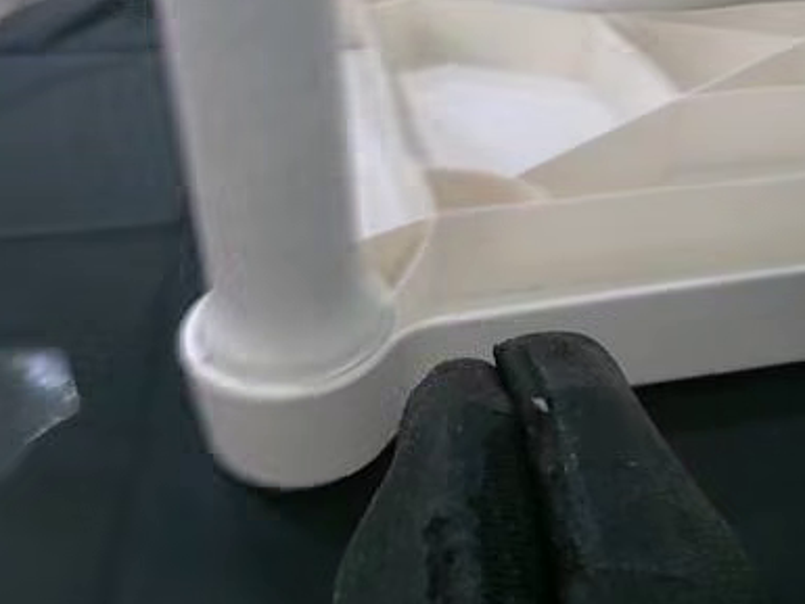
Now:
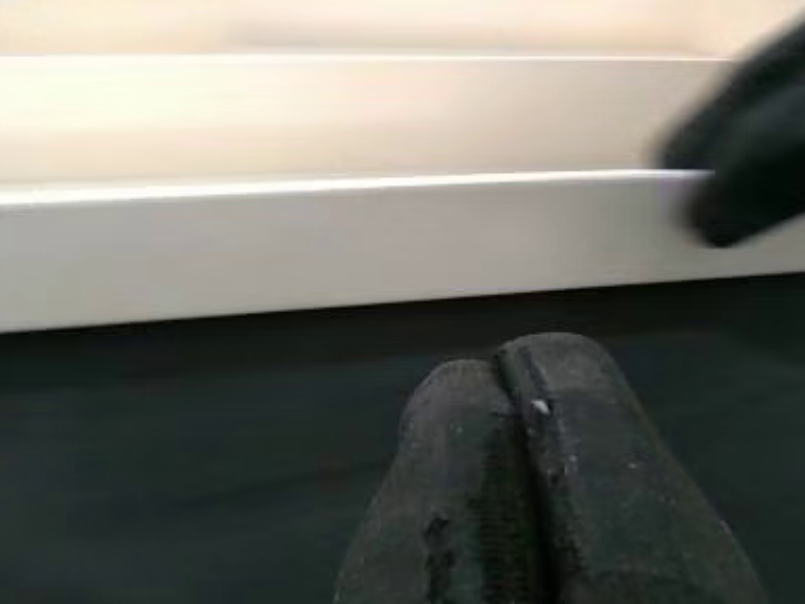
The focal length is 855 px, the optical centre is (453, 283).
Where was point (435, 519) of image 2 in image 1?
on the gripper
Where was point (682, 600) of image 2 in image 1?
on the gripper
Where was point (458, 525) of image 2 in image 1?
on the gripper
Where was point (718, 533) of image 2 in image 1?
on the gripper
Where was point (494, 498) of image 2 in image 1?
on the gripper
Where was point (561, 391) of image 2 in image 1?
on the gripper
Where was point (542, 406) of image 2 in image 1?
on the gripper
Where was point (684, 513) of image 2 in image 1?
on the gripper
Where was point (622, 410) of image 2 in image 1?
on the gripper
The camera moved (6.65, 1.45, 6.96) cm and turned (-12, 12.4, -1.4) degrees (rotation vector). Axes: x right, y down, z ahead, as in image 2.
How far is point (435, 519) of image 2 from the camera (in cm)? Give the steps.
In image 1: it moves with the camera, so can't triangulate
Depth by eye ≈ 6.5 cm
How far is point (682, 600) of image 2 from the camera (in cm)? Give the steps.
In image 1: it moves with the camera, so can't triangulate
Depth by eye ≈ 5.8 cm
